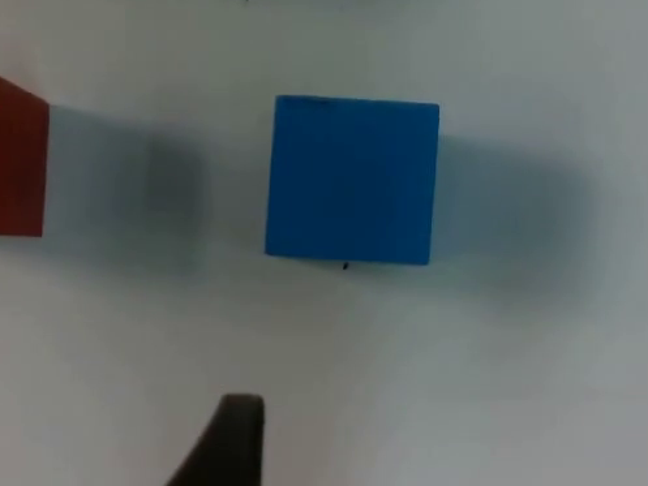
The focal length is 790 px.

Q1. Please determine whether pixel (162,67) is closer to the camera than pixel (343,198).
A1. no

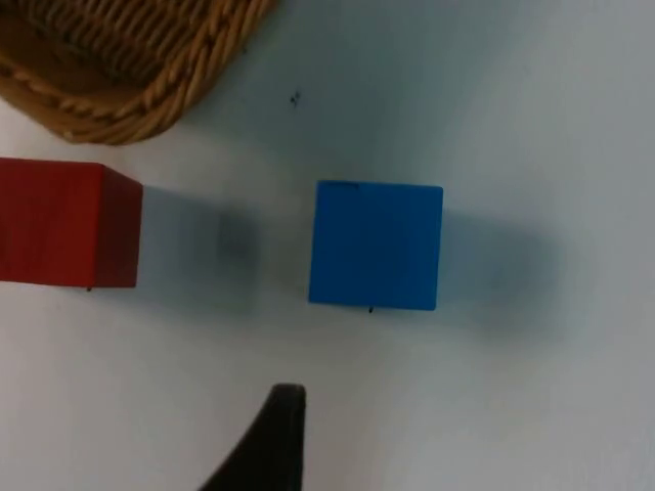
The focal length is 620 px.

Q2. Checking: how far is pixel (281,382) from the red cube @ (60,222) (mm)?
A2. 122 millimeters

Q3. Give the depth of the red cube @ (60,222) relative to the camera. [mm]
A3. The camera is 247 millimeters from the red cube @ (60,222).

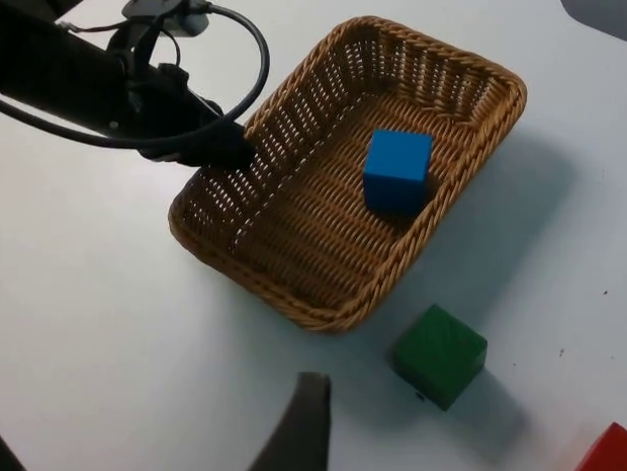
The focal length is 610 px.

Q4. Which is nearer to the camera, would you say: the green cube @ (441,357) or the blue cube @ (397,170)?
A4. The green cube is the nearer one.

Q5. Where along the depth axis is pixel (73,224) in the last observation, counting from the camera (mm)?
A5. The camera is 613 millimeters from pixel (73,224) in the last observation.

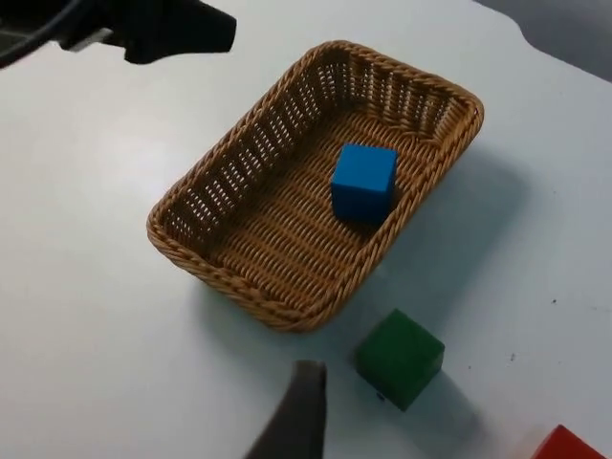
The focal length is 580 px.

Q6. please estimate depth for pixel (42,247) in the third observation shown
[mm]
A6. Close to 603 millimeters.

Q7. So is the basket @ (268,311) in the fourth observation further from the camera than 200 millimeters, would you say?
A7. yes

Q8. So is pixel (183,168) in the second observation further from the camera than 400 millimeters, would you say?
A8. no

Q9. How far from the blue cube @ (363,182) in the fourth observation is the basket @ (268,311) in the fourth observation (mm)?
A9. Roughly 147 millimeters.

